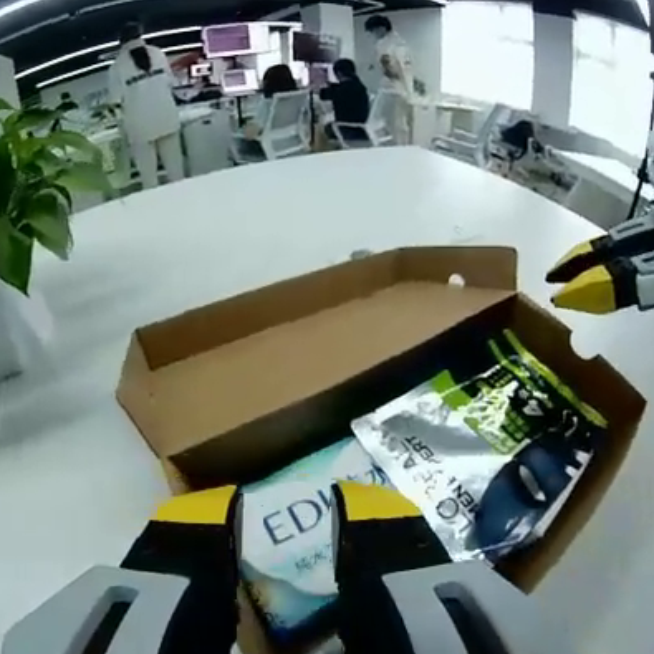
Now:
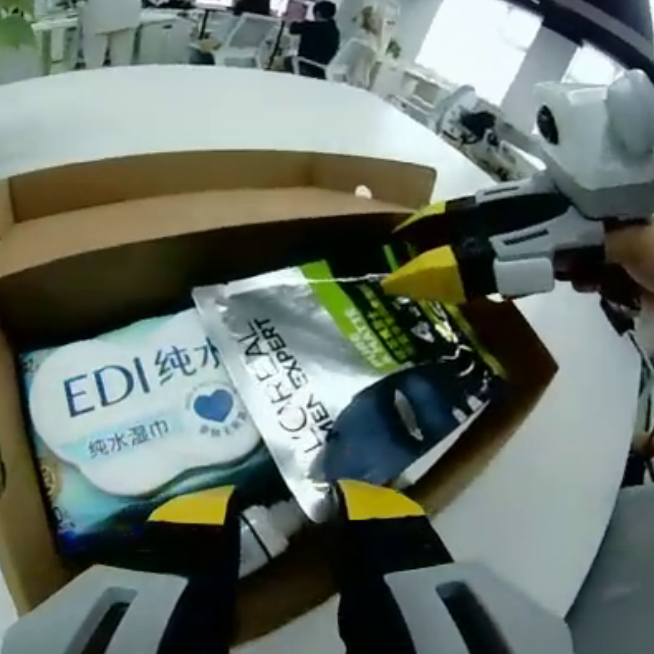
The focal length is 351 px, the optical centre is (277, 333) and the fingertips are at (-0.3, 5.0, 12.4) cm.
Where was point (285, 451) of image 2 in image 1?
[447, 534]
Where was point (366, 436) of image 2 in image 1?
[503, 508]
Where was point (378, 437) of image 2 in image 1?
[512, 507]
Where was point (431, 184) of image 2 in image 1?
[515, 265]
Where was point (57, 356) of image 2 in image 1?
[246, 497]
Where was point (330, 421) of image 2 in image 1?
[475, 504]
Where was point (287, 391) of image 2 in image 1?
[441, 489]
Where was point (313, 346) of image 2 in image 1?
[453, 448]
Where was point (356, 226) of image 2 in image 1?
[466, 329]
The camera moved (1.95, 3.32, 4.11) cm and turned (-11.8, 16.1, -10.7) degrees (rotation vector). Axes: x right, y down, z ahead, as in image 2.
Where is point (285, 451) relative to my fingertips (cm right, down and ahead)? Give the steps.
In image 1: (447, 534)
Lens distortion: too large to triangulate
Depth ≈ 12.9 cm
Right of the camera ≈ 0.3 cm
Down from the camera ≈ 4.5 cm
From the fingertips = (right, down, depth) − fingertips = (0.3, 4.5, 12.9) − (-0.3, 5.0, 12.4) = (0.6, -0.5, 0.5) cm
Is that point where the fingertips would close? yes
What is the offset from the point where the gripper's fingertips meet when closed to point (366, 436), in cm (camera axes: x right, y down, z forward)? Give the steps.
In image 1: (503, 508)
Lens distortion: too large to triangulate
Depth ≈ 13.9 cm
Right of the camera ≈ 3.7 cm
Down from the camera ≈ 4.3 cm
From the fingertips = (right, down, depth) − fingertips = (3.7, 4.3, 13.9) − (-0.3, 5.0, 12.4) = (4.0, -0.7, 1.5) cm
Is that point where the fingertips would close? maybe
